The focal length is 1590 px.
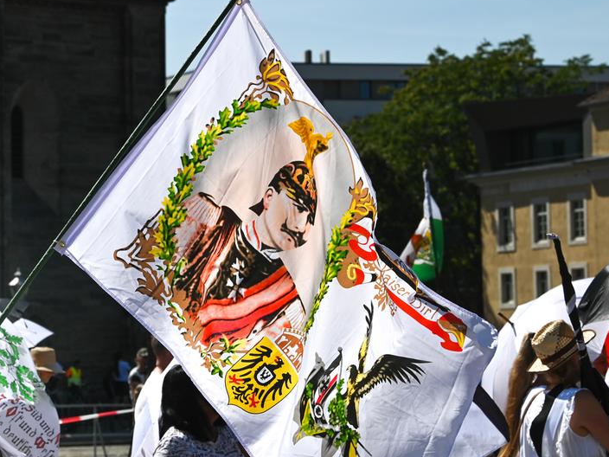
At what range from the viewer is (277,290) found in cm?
610

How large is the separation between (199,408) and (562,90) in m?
62.1

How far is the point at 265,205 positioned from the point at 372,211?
470mm

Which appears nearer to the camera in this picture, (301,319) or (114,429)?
(301,319)

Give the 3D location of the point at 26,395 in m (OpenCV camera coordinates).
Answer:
(-1.27, 0.76, 7.25)

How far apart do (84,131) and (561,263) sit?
35.1 meters

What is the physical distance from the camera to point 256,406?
229 inches

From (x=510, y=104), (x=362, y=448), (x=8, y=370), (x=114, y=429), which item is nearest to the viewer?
(x=362, y=448)

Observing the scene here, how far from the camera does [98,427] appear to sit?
23799mm

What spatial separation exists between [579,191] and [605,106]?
148 inches

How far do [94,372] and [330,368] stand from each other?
1393 inches

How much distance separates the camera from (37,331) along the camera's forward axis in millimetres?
14632

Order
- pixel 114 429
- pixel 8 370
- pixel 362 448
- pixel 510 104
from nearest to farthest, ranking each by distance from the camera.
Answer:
pixel 362 448 < pixel 8 370 < pixel 114 429 < pixel 510 104

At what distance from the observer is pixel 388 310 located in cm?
599

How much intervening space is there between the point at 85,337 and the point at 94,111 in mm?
5897

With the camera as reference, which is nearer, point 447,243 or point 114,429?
point 114,429

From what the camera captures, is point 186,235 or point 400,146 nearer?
point 186,235

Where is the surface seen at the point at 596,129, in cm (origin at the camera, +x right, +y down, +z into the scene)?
(1124, -381, 6114)

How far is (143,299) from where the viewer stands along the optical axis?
235 inches

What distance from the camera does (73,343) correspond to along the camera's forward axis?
4058cm

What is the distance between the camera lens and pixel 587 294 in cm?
847

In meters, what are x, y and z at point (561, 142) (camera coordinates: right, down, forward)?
(10.38, -3.47, 64.04)

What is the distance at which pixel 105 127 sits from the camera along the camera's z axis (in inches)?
1631
